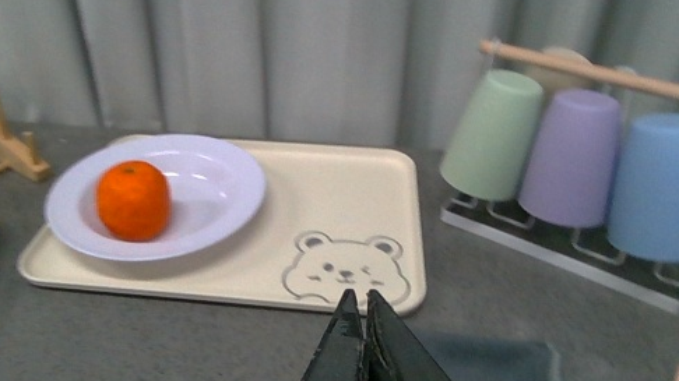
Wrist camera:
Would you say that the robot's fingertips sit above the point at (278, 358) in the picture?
Yes
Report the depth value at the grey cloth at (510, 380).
16.2 inches
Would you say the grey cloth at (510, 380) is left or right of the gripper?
Right
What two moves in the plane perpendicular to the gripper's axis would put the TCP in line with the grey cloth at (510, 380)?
5.8 inches right and 10.5 inches down
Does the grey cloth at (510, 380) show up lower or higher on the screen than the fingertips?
Lower
